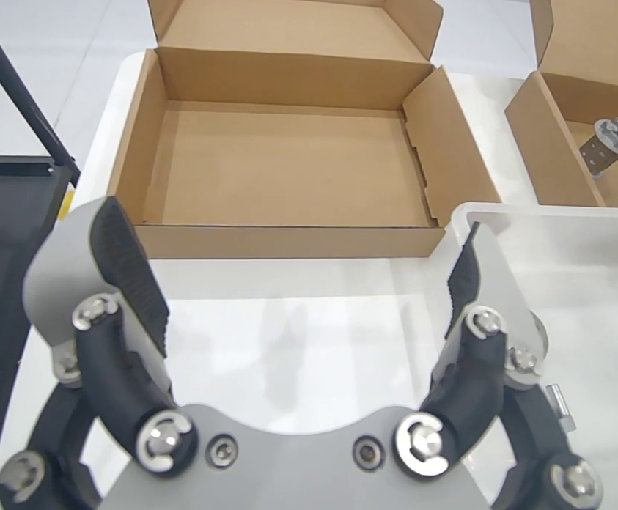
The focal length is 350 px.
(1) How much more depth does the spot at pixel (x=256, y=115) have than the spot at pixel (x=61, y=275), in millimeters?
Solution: 318mm
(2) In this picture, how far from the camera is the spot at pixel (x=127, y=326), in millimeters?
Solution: 83mm
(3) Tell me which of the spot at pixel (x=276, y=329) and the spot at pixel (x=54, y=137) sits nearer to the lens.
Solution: The spot at pixel (x=276, y=329)
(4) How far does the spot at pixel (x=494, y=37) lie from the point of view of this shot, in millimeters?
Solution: 1588mm
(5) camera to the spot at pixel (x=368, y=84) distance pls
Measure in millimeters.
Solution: 399mm
